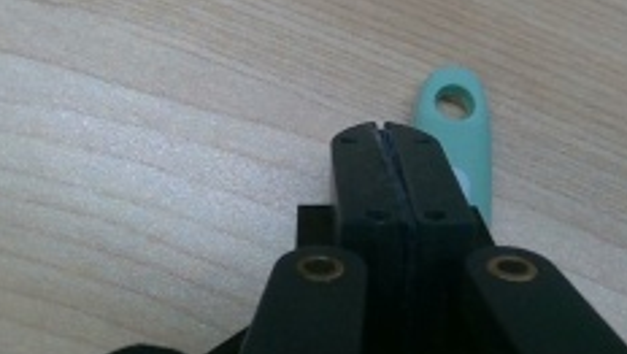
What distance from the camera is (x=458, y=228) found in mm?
75

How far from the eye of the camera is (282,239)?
4.57 inches

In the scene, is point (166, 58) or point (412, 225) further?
point (166, 58)

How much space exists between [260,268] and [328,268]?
4.4cm

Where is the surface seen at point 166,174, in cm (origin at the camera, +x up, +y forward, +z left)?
(0.1, 11.9, 3.0)

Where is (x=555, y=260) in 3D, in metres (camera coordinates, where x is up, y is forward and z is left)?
(-0.016, 0.115, -0.047)

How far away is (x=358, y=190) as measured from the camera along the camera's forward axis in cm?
8.2

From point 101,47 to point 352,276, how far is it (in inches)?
3.38

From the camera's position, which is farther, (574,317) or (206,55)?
(206,55)

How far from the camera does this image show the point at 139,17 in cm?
12.8

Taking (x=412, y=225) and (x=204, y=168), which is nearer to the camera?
(x=412, y=225)

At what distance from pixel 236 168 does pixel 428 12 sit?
55 millimetres

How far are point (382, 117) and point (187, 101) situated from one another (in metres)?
0.04

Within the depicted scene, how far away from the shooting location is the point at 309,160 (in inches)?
4.72

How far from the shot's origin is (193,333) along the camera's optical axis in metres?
0.11

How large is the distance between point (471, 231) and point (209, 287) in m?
0.06

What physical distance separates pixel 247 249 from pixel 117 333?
0.03 meters

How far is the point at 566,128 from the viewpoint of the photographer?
4.77 inches

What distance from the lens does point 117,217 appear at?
11.7 centimetres

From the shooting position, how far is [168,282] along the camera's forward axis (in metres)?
0.11

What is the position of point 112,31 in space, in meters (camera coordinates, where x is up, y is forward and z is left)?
(0.032, 0.127, 0.044)
